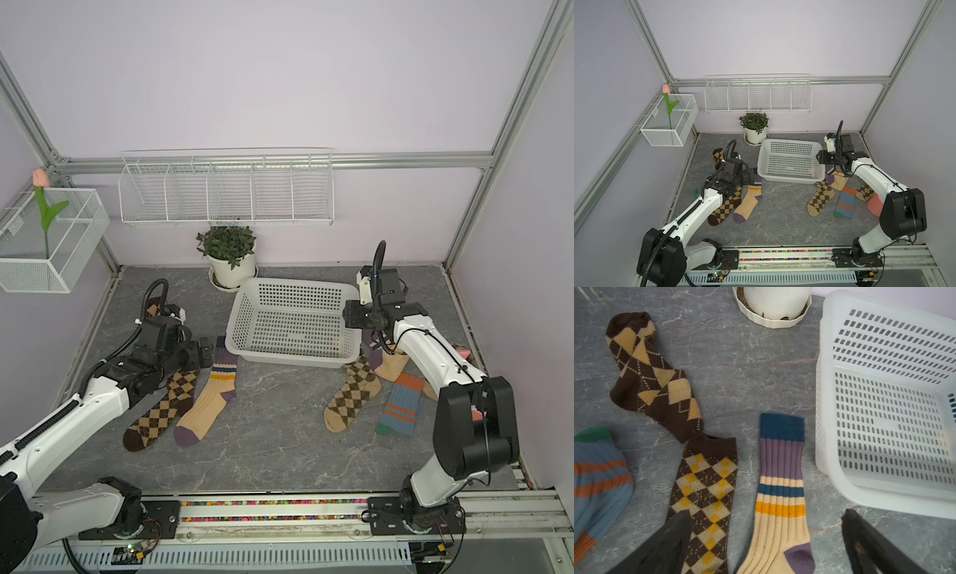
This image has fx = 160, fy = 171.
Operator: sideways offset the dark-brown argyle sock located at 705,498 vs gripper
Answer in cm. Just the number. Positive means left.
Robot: 7.6
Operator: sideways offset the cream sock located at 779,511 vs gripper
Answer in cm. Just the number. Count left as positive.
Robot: -2.3
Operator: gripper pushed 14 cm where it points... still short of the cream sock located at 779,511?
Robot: No
